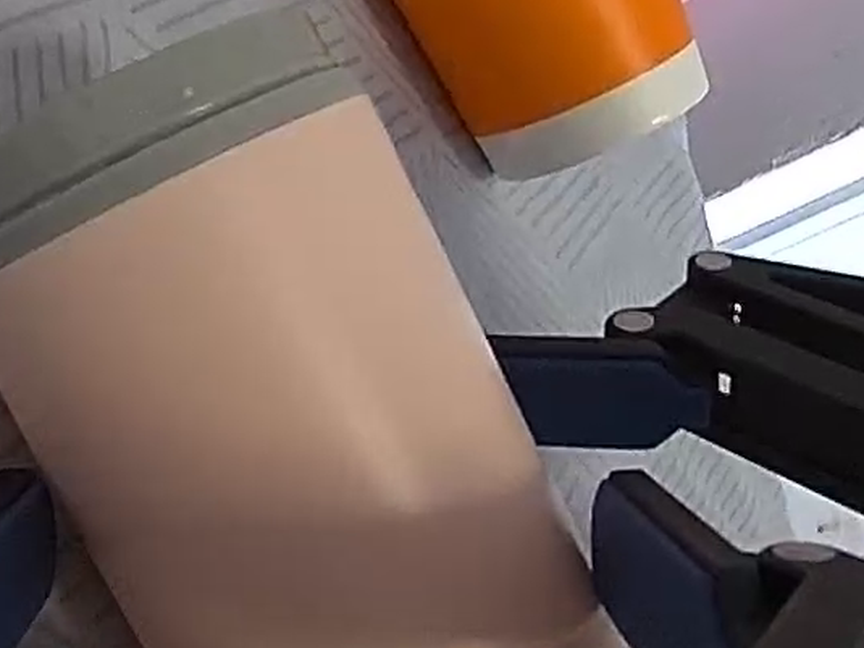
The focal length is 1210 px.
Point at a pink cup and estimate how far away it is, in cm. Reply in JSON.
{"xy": [197, 275], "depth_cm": 12.9}
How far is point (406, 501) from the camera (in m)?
0.133
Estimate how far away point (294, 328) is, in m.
0.130
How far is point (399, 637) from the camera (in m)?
0.134
